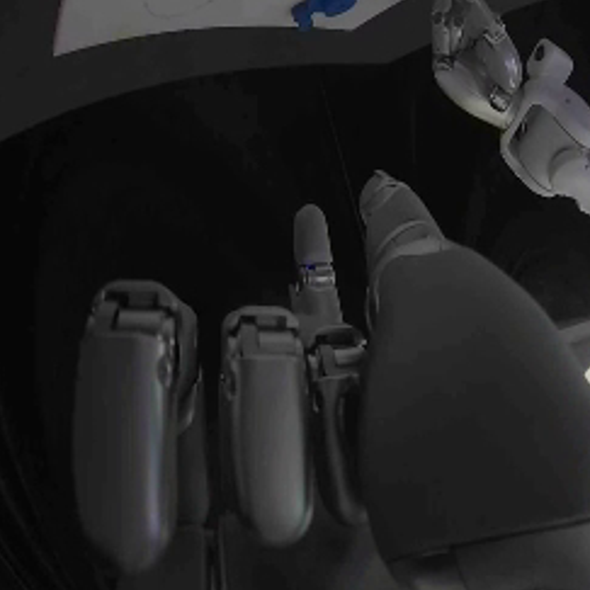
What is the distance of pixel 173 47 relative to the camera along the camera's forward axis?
0.28 meters

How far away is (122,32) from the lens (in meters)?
0.21

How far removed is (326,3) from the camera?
0.914ft

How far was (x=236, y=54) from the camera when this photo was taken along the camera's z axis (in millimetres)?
371

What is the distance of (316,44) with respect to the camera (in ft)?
1.45

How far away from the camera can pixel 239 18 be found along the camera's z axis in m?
0.28

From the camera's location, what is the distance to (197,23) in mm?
257

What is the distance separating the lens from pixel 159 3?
201 mm
